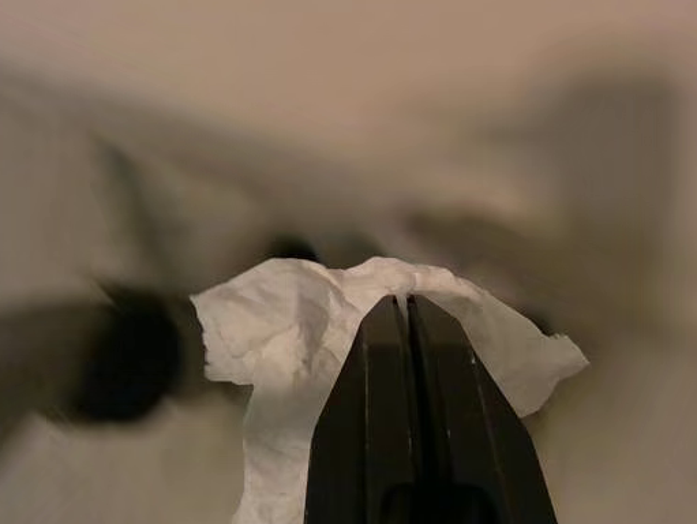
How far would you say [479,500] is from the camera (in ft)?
0.215

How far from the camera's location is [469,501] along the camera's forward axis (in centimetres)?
6.6

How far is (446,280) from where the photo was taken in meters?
0.117

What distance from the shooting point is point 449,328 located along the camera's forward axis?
0.294 ft

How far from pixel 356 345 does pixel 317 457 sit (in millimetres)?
23

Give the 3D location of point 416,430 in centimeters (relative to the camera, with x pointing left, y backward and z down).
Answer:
(-0.9, -7.5, 2.3)

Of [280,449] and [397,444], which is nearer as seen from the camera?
[397,444]

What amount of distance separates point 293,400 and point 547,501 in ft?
0.208

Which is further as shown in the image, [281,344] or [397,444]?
[281,344]

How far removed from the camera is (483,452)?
0.225ft

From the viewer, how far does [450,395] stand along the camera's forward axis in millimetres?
76

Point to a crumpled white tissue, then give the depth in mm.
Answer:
(283, 333), 118 mm

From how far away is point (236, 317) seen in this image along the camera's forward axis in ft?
0.404

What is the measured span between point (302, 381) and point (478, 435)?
0.172 feet

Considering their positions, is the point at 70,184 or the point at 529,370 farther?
the point at 70,184

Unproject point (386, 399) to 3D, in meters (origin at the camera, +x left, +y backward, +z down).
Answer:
(-0.005, -0.076, 0.019)

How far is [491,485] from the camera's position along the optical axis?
0.065 metres

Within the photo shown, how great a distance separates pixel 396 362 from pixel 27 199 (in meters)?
0.884
